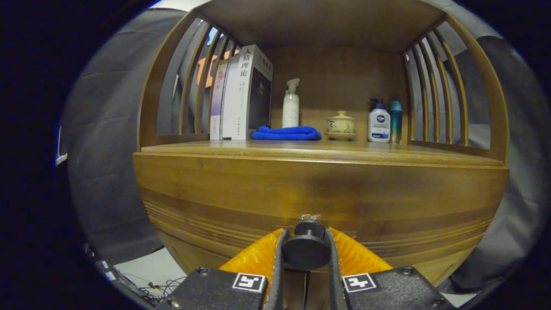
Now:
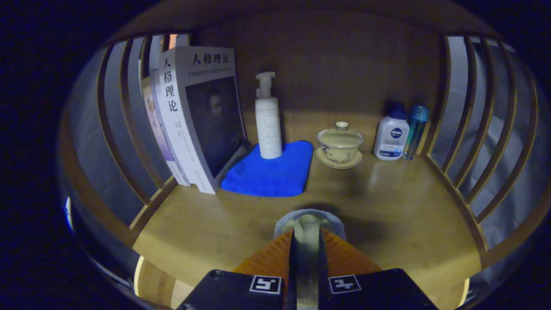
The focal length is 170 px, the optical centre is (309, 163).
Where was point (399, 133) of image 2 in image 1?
[383, 118]
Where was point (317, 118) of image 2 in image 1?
[323, 113]
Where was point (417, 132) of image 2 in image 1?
[398, 123]
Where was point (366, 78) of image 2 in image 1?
[356, 87]
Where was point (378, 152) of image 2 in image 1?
[371, 135]
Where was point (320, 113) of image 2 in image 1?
[325, 110]
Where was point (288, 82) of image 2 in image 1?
[306, 89]
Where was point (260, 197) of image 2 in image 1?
[283, 138]
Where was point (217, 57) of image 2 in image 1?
[267, 64]
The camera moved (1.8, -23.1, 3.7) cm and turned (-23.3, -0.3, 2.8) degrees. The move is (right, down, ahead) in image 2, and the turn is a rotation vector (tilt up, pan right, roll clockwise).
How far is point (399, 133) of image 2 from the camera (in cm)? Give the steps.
In image 1: (383, 118)
Lens distortion: too large to triangulate
Depth ≈ 27.9 cm
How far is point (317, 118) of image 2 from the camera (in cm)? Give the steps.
In image 1: (323, 113)
Lens distortion: too large to triangulate
Depth ≈ 31.9 cm
